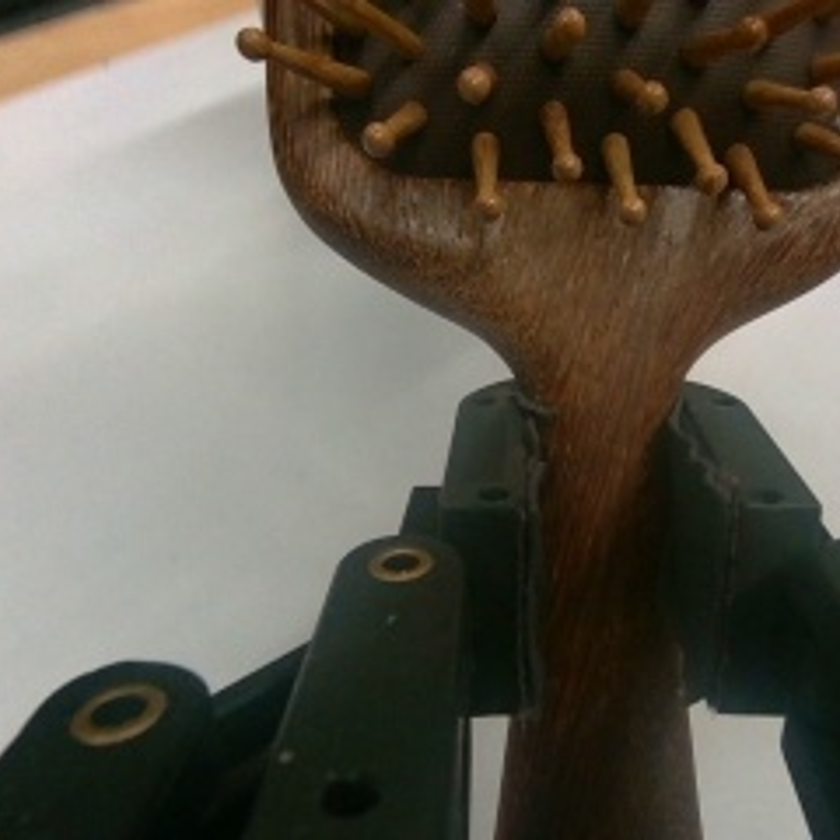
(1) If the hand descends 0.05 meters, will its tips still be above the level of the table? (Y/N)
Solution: Y
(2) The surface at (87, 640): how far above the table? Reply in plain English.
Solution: Its height is 0.000 meters.
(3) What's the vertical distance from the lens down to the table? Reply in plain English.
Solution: The camera is at 0.175 meters.
